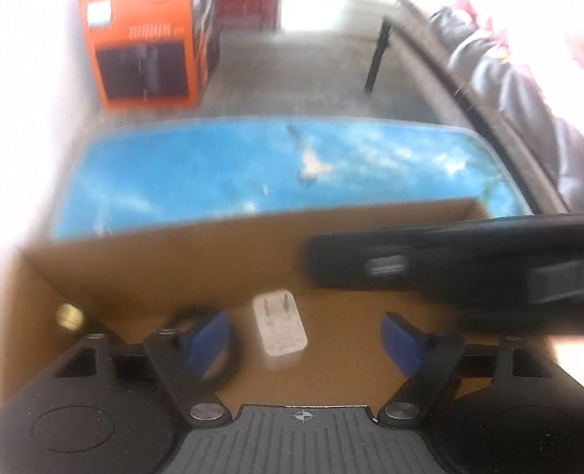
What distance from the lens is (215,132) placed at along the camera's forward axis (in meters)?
0.386

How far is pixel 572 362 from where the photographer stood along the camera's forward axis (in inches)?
9.50

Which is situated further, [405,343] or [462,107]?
[462,107]

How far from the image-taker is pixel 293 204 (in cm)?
33.0

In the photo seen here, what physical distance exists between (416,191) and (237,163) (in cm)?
20.4

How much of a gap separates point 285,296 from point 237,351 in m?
0.060

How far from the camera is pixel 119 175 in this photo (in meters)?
0.338

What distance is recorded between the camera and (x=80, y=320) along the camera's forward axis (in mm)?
166

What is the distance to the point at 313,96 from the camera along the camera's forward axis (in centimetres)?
125.5

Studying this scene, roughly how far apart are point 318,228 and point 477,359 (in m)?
0.131

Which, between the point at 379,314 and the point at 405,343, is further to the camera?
the point at 379,314

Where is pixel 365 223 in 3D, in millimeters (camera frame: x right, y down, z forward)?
(45, -8, 199)

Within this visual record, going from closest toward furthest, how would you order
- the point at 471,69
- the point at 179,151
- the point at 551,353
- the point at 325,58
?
1. the point at 551,353
2. the point at 179,151
3. the point at 471,69
4. the point at 325,58

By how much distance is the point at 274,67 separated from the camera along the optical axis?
1.363 metres

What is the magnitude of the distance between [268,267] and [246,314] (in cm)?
5.9

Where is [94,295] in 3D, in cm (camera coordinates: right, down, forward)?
(-14.1, 4.1, 20.1)

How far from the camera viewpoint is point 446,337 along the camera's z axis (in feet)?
0.296
